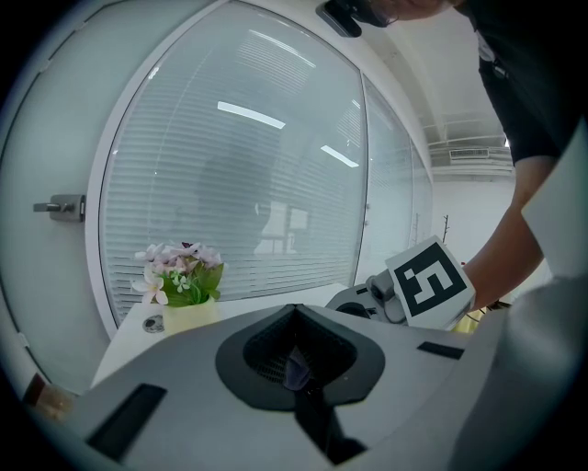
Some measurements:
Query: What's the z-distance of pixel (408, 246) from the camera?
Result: 1290 mm
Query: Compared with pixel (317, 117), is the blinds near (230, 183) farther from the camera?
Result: No
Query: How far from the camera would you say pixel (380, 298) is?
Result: 135 mm
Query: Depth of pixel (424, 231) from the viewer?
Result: 1719 mm
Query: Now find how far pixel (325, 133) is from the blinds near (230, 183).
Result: 480 mm
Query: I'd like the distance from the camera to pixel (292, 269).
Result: 535 mm
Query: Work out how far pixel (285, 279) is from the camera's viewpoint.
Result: 522 mm
